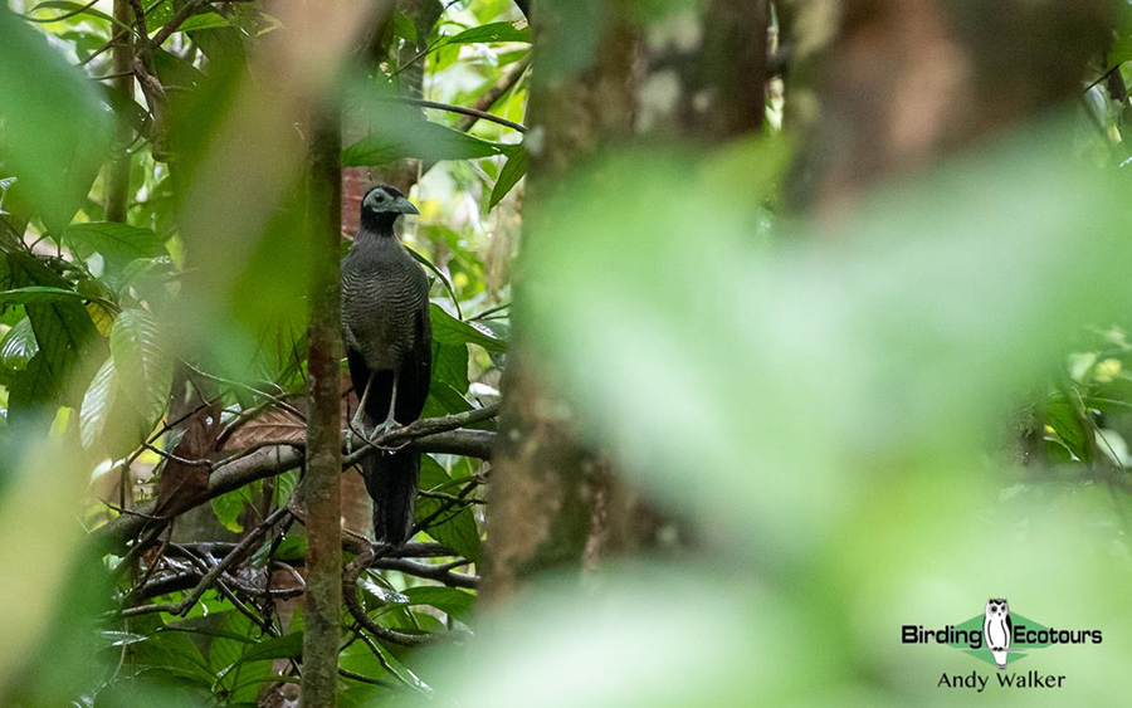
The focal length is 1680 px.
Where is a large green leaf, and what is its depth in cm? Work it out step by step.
Pixel: (57, 326)
Edges: (27, 254), (83, 389)
Span in the image = √((83 − 27)² + (389 − 254)²) = 146 px
Physical span ≈ 20.4 cm
Distance = focal length × physical span / span in the image = 1680 × 20.4 / 146 = 234.7 cm
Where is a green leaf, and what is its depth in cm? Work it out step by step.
Pixel: (415, 143)
Edges: (342, 152), (502, 146)
Span in the image = √((502 − 342)² + (152 − 146)²) = 160 px
Physical span ≈ 21.6 cm
Distance = focal length × physical span / span in the image = 1680 × 21.6 / 160 = 226.8 cm
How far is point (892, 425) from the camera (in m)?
1.153
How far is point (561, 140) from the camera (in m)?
1.474
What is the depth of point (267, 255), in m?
1.504
